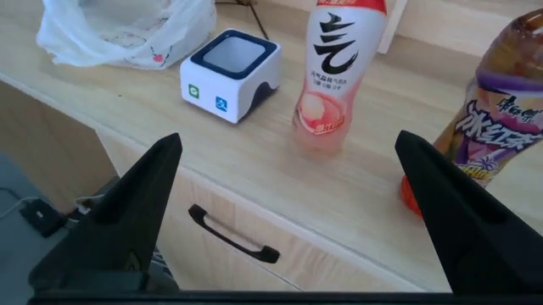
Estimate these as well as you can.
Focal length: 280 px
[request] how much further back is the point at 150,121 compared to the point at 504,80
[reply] 7.5 inches
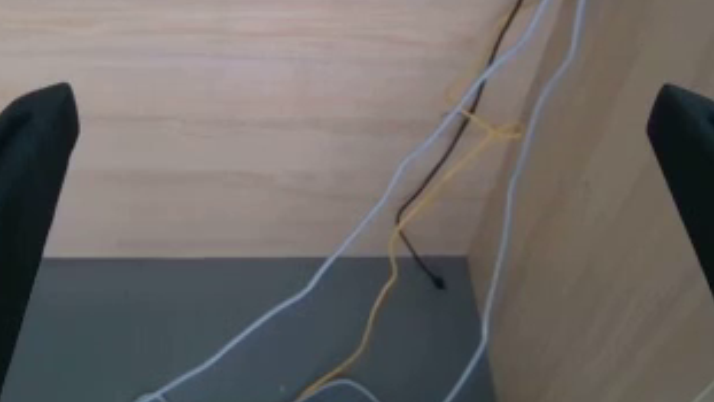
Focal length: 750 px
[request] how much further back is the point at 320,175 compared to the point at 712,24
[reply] 18.4 inches
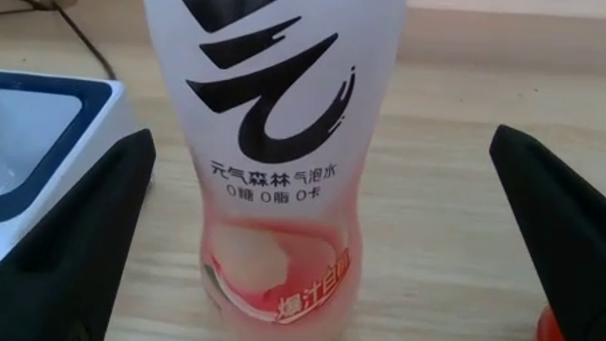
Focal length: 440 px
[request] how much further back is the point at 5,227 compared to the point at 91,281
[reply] 3.3 inches
